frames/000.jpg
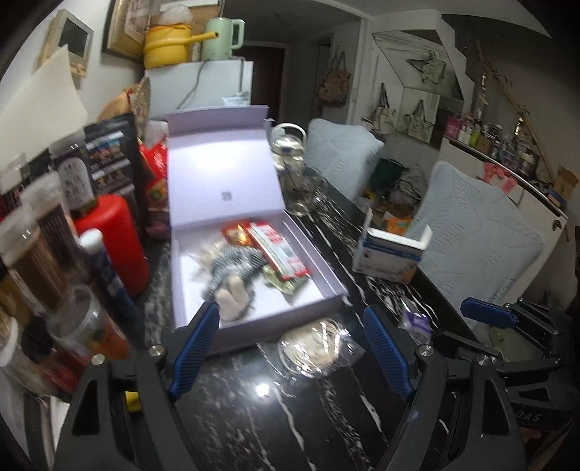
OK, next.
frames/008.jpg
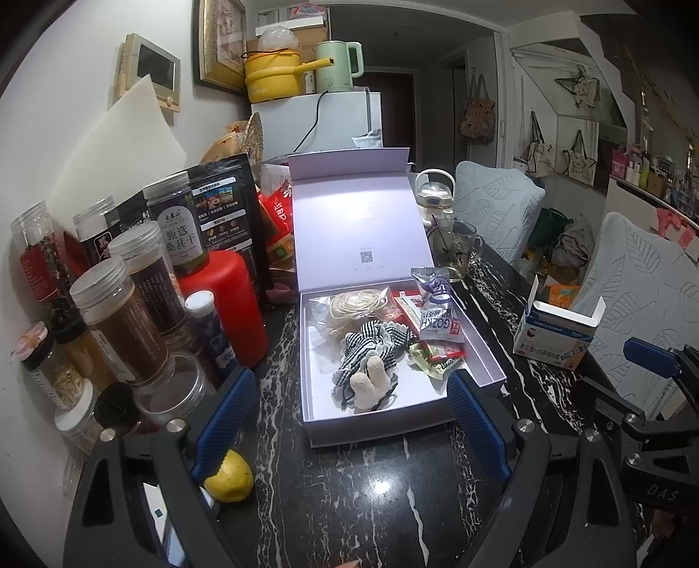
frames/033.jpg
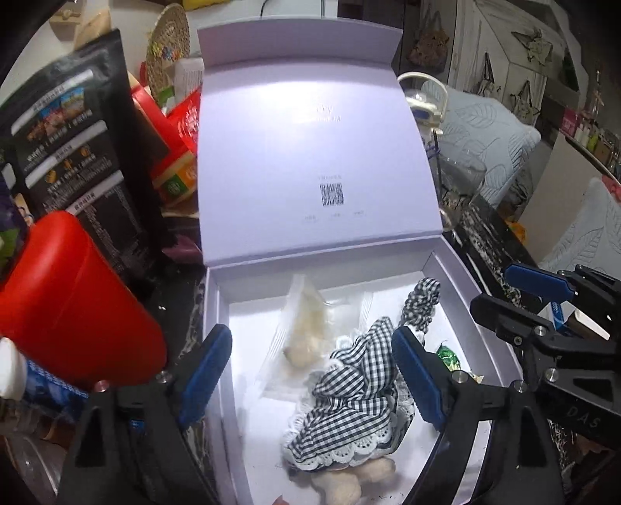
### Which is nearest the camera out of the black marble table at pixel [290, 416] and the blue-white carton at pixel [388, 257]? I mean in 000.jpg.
black marble table

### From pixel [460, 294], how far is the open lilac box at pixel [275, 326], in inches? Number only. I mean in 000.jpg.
21.9

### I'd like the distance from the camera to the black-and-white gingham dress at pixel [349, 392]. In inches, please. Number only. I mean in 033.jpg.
4.8

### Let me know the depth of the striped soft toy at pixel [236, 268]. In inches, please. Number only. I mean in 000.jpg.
11.5

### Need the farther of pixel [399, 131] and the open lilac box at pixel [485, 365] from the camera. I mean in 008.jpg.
pixel [399, 131]

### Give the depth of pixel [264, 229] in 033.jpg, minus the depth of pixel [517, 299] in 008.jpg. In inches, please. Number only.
-10.5

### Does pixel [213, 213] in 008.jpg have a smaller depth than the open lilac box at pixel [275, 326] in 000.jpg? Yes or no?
no

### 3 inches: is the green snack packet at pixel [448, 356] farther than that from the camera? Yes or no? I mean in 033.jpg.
yes

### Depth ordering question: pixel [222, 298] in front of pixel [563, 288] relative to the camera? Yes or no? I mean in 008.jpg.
yes

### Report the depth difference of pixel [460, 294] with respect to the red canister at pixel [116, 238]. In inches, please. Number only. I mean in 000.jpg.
9.8

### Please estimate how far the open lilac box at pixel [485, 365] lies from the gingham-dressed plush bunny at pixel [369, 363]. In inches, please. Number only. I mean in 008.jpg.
5.8

